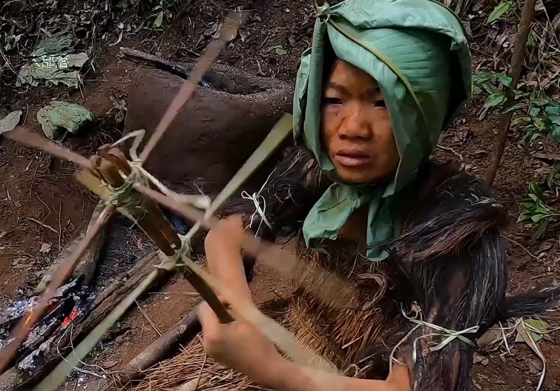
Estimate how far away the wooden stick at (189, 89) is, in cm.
68.8
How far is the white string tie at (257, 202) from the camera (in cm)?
120.6
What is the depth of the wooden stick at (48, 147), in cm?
59.3
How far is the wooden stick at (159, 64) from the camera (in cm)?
229.3
